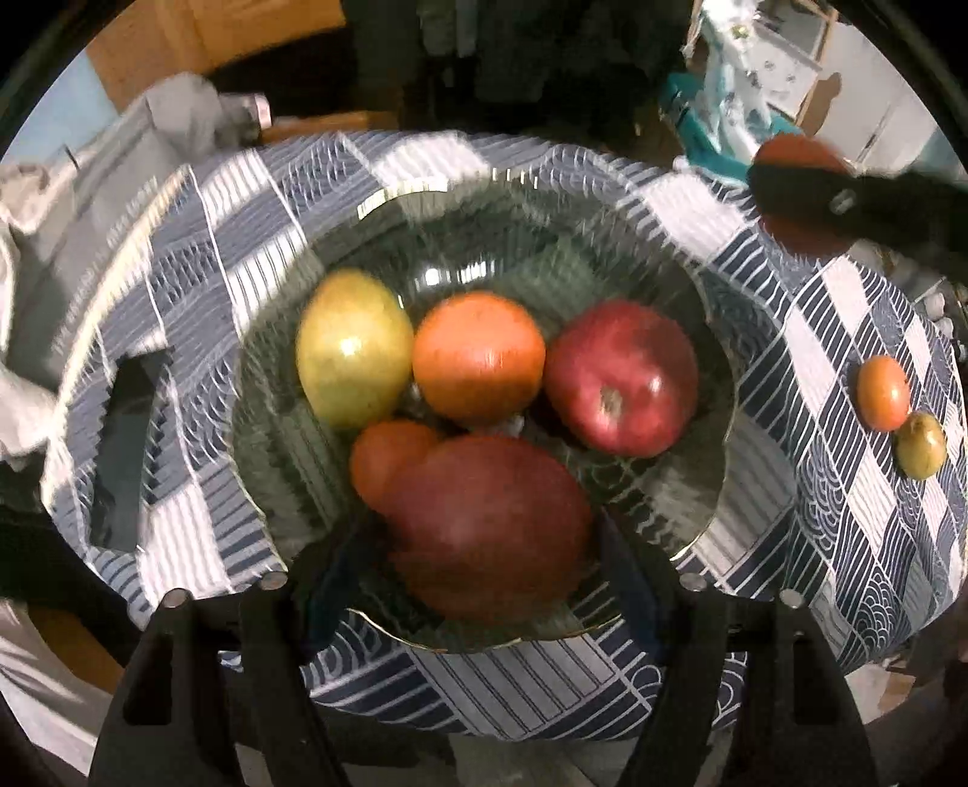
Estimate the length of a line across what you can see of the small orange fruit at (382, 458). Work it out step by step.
Physical size ≈ 4.1 cm
Opposite edges: (355, 491), (414, 420)
Size in the image = √((414 − 355)² + (491 − 420)²) = 92 px
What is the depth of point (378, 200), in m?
0.197
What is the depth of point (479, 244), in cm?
22.6
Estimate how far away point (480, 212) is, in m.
0.221
